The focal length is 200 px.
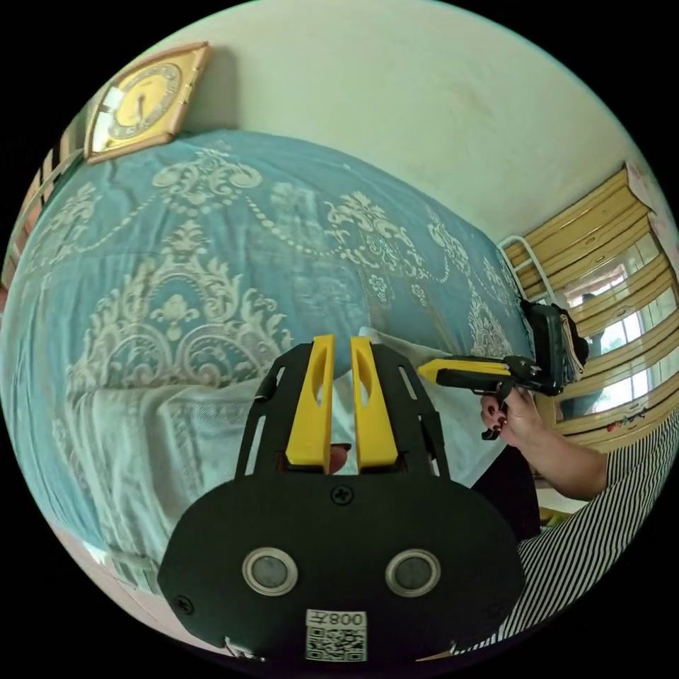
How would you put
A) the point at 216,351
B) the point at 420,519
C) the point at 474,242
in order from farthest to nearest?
1. the point at 474,242
2. the point at 216,351
3. the point at 420,519

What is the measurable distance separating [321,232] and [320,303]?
0.629ft

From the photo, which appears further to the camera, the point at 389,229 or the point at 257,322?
the point at 389,229

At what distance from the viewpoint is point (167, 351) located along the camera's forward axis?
222 mm

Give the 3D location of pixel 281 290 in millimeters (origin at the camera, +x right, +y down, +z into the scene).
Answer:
(-107, -100, 333)

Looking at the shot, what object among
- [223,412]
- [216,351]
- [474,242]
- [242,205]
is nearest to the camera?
[223,412]

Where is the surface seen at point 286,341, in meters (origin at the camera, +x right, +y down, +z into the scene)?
(-0.091, -0.009, 0.311)

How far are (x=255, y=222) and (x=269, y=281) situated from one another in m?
0.153

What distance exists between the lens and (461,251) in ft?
2.567

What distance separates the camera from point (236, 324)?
28.1 centimetres

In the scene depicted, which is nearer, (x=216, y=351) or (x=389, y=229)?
(x=216, y=351)

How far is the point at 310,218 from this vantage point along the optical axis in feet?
1.354

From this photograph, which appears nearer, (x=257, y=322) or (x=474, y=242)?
(x=257, y=322)

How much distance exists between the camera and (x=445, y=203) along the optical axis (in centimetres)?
94.7

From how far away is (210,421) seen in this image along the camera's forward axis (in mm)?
192

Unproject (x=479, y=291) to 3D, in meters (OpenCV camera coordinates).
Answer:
(0.600, -0.243, 0.731)

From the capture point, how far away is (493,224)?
1.098 m

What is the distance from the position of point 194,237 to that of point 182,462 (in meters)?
0.370

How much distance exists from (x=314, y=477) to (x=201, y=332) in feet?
0.959

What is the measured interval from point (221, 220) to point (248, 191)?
127 mm

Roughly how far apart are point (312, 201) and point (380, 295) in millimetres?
310

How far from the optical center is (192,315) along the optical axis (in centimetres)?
25.2

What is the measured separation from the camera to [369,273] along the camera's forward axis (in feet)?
1.449
